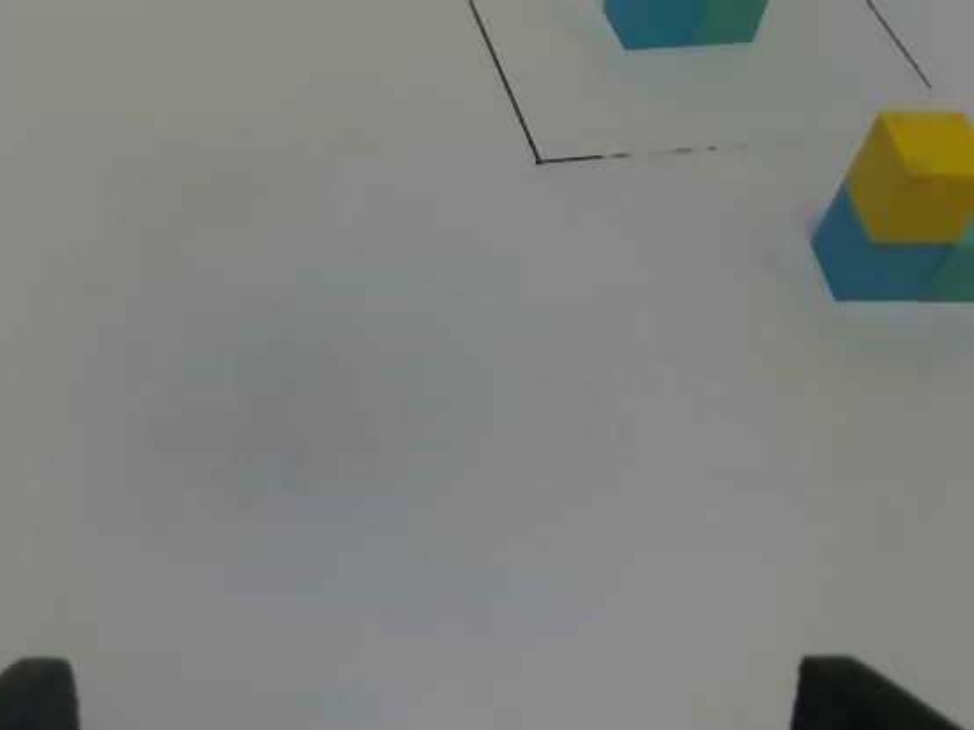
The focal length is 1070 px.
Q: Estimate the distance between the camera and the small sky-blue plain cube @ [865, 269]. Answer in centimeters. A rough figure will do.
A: 49
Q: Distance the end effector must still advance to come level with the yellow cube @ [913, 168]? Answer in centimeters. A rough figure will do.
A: 35
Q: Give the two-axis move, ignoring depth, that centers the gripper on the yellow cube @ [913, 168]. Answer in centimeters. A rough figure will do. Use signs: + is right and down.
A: [+20, +0]
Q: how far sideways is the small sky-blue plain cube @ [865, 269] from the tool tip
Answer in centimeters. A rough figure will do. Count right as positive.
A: +20
